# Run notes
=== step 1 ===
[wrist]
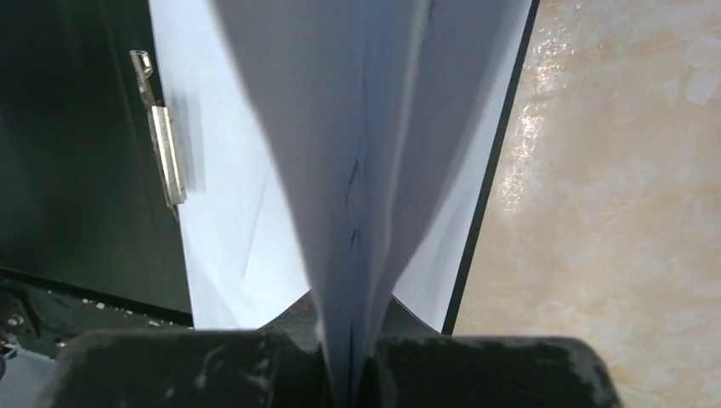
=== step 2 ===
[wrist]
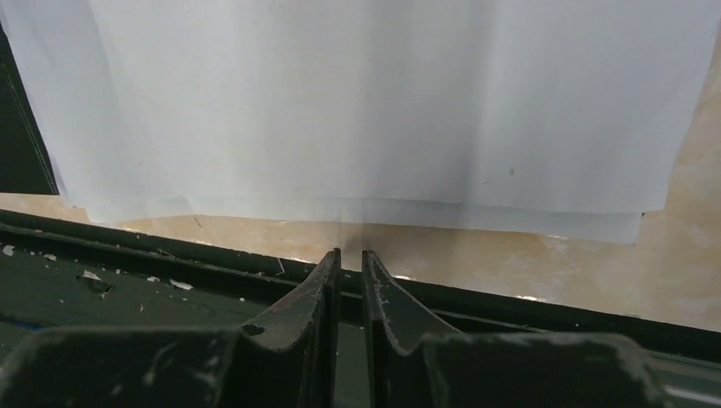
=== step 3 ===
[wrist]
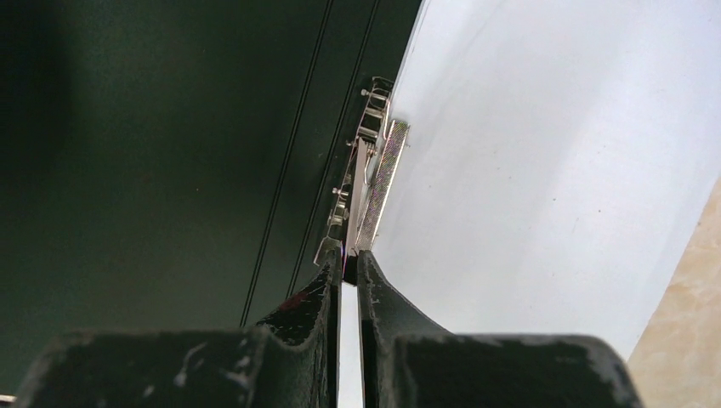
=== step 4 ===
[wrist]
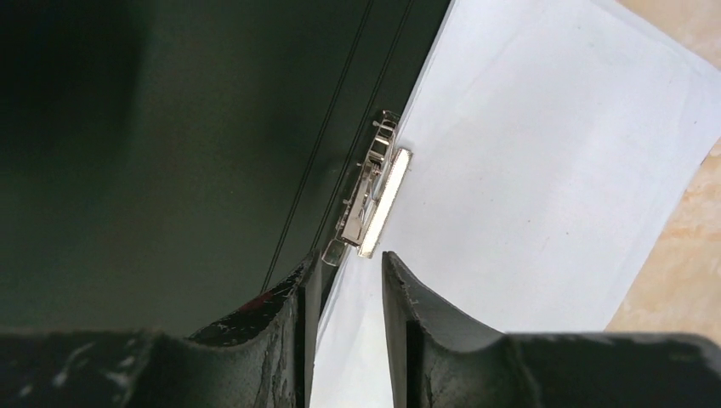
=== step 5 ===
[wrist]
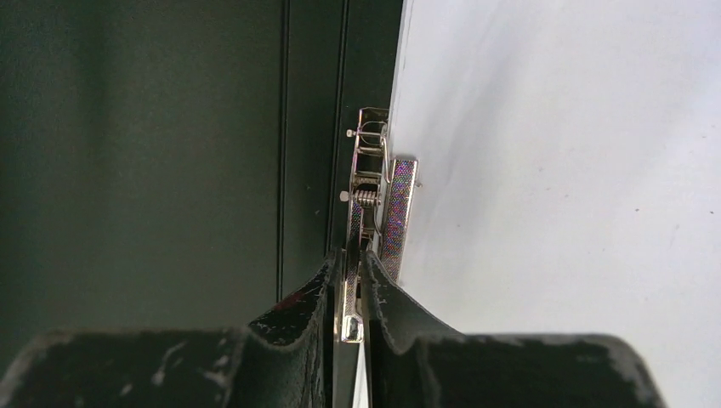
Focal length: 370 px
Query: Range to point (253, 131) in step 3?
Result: about 17 cm
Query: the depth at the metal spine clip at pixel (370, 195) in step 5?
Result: about 14 cm
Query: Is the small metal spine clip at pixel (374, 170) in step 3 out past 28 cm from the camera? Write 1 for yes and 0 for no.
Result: 0
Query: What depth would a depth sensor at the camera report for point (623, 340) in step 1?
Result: about 26 cm
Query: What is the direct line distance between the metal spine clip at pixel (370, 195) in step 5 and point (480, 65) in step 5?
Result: about 6 cm
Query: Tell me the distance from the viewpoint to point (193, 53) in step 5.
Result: about 13 cm
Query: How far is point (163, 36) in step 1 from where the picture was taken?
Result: about 23 cm
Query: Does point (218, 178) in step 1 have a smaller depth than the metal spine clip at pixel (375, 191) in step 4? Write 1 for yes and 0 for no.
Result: 0
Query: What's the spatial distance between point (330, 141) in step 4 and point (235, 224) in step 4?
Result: about 7 cm
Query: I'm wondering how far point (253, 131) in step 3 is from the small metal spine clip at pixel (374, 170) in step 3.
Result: about 6 cm
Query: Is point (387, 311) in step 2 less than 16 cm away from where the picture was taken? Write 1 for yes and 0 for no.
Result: 1
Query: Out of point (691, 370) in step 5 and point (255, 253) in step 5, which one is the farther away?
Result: point (691, 370) in step 5
